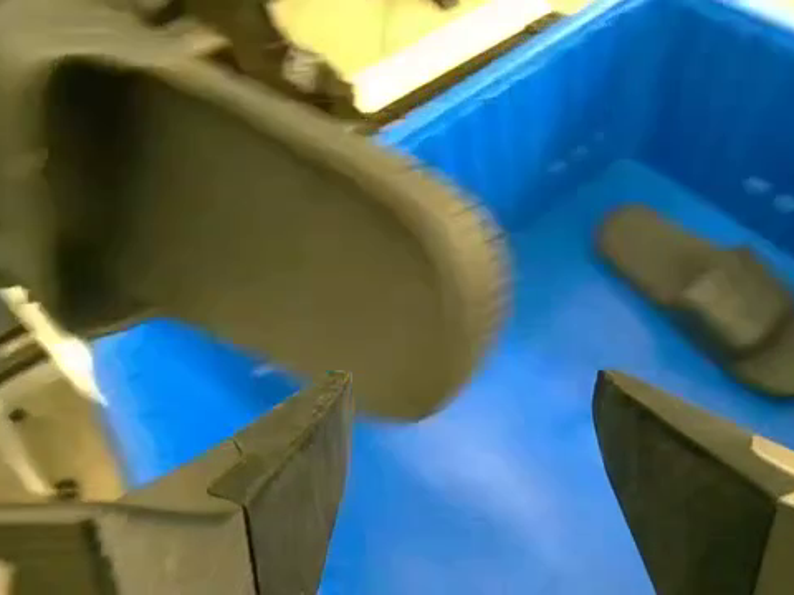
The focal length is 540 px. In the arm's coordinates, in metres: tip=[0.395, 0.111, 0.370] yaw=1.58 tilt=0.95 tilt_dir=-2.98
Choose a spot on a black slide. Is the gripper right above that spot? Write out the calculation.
Black slide: pixel (733, 306)
Where the gripper would land: (544, 580)
Offset right in the image ≈ 0.183 m
Offset up in the image ≈ 0.198 m
Image right, in the arm's axes = (cos(yaw), sin(yaw)) = (cos(1.58), sin(1.58)) = (-0.009, 1.000)
Image up, in the arm's axes = (-sin(yaw), cos(yaw)) = (-1.000, -0.009)
Move = offset right × image right + offset up × image up = 0.183 × (-0.009, 1.000) + 0.198 × (-1.000, -0.009) = (-0.200, 0.181) m
Goal = tip + move = (0.395, 0.111) + (-0.200, 0.181) = (0.195, 0.292) m
Distance to move = √((-0.200)² + 0.181²) = 0.270 m
Lined up (within 0.02 m)? 0.270 ≥ 0.02, so no
